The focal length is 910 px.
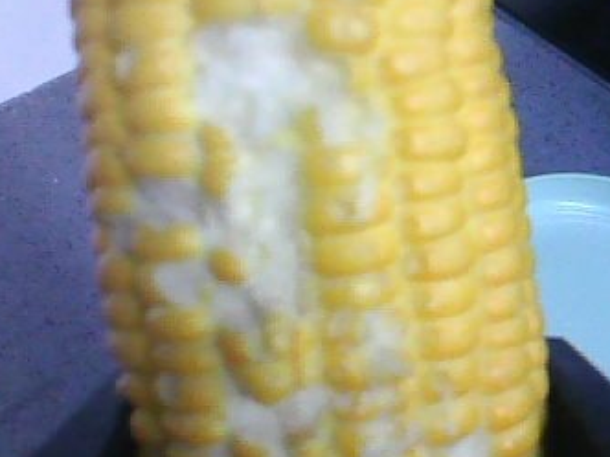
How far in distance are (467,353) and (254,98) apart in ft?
0.110

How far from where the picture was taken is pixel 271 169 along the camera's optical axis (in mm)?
86

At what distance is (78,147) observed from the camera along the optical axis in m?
0.614

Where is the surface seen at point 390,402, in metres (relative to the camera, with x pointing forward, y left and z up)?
(0.089, -0.008, -0.017)

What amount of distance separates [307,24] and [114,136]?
0.072ft

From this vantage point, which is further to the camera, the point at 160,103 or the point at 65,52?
the point at 65,52

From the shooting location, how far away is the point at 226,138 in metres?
0.085

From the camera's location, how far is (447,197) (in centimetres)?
9.0

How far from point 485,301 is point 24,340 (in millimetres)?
469

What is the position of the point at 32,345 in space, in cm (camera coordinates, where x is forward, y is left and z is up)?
(52.2, 15.2, -6.6)

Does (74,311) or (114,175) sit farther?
(74,311)

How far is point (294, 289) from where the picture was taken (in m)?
0.087

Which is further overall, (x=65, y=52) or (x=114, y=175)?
(x=65, y=52)

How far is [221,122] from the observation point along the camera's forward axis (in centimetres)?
8.5

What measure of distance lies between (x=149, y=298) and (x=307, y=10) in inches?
1.25

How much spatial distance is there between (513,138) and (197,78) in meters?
0.037

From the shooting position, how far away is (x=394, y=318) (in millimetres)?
88

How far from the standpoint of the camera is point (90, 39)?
0.291 ft

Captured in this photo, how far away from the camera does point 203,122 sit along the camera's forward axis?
0.085 metres

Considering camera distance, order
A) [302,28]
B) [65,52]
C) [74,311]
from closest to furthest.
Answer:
[302,28] < [74,311] < [65,52]

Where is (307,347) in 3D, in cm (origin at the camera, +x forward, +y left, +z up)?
(8.7, 0.0, -1.1)

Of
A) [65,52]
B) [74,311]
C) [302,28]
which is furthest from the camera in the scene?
[65,52]

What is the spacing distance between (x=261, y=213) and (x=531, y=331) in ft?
0.114
